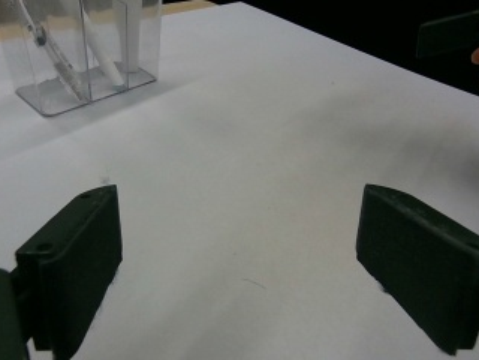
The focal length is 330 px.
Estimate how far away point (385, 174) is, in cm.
28.8
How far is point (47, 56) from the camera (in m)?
0.242
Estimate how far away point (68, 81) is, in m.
0.266
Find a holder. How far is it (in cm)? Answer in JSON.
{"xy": [80, 44], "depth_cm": 25.5}
